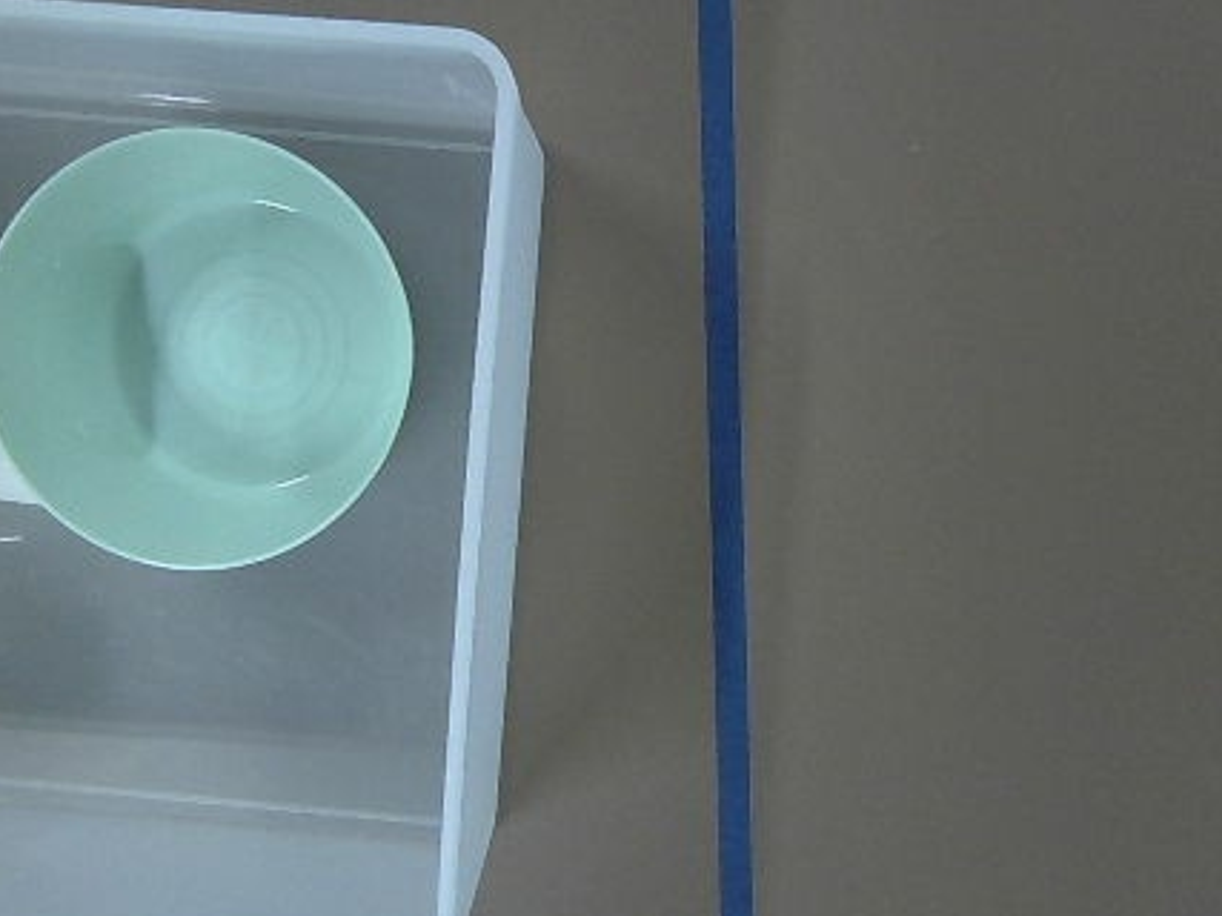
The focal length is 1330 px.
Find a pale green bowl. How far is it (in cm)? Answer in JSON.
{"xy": [193, 327], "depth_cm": 40.0}
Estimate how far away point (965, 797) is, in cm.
40.2
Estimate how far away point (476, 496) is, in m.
0.306
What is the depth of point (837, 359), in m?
0.397
